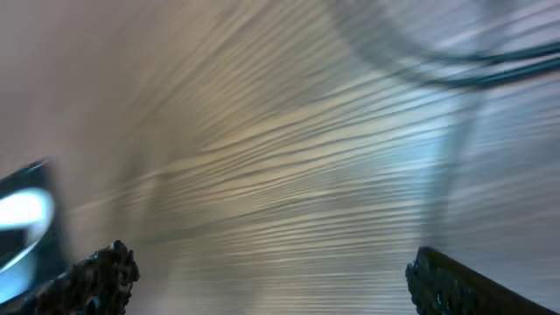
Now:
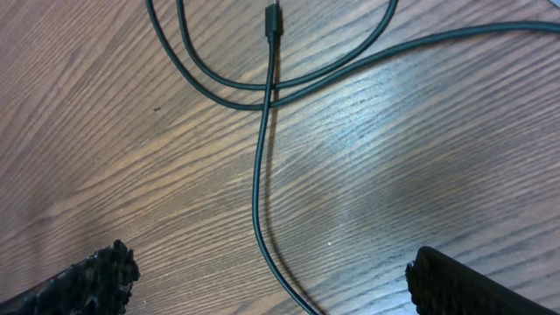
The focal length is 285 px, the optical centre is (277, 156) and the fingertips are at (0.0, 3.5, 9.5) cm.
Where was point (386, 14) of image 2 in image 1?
out of view
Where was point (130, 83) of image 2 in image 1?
[285, 45]
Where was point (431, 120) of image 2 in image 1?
out of view
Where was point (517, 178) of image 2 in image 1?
out of view
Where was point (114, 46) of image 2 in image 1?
[274, 6]
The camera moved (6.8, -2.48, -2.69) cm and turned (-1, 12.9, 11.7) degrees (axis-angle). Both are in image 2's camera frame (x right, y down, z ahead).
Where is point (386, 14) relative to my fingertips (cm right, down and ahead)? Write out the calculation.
In image 1: out of view, so can't triangulate
Depth ≈ 17.8 cm
Right of the camera ≈ 6.9 cm
Down from the camera ≈ -9.0 cm
Offset = (right, down, depth) - fingertips = (6.9, -9.0, 17.8) - (0.0, 3.5, 9.5) = (6.9, -12.5, 8.3) cm
Would the fingertips close on that exact spot? no
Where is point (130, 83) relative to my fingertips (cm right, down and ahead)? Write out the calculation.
In image 1: (285, 45)
Lens distortion: small
Corrected for the turn = (285, 45) rotated by (1, -12.9, -11.7) degrees = (196, 43)
Parallax in x = 196 - 130 = 66 px
Pixels from centre = 196 - 277 = -81 px
Depth = (focal length * move right - pixels from centre * move ahead) / parallax = (285 * 6.8 - (-81) * (-2.69)) / 66 = (1938 - 217.89) / 66 = 1720.11 / 66 = 26.1 cm
Right of the camera = (x - centre x) * depth / focal length = (130 - 277) * 26.1 / 285 = -13.5 cm
Down from the camera = (y - centre y) * depth / focal length = (83 - 156) * 26.1 / 285 = -6.7 cm
Offset = (right, down, depth) - fingertips = (-13.5, -6.7, 26.1) - (0.0, 3.5, 9.5) = (-13.5, -10.2, 16.6) cm
Would the fingertips close on that exact spot? no
